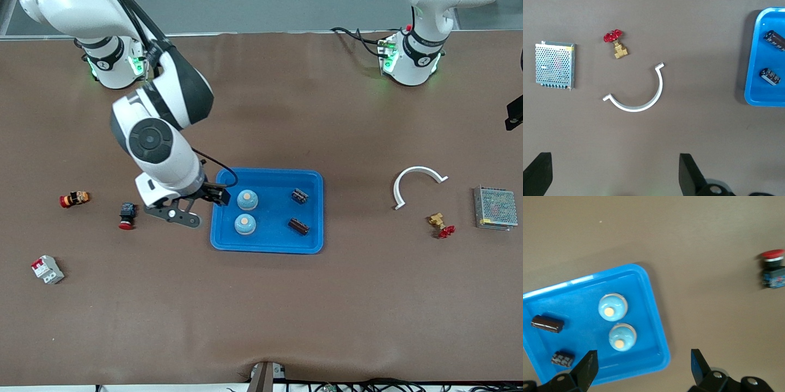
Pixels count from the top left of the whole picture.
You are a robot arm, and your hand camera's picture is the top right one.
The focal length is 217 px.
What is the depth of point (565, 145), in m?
0.69
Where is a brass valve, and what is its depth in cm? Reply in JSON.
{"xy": [618, 45], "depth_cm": 58.3}
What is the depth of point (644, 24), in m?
0.59
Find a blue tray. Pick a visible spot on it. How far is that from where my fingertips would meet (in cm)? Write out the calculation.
Where the fingertips would meet: at (615, 165), depth ≈ 16.4 cm
Blue tray: at (760, 93), depth ≈ 62.4 cm
Ahead = object depth − fingertip depth = 62.4 − 16.4 = 46.0 cm
Right of the fingertips ≈ 39.3 cm
Down from the fingertips ≈ -3.4 cm
Straight-line distance = √(ahead² + right² + down²) = √(46.0² + 39.3² + (-3.4)²) = 60.6 cm
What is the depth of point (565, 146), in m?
0.69
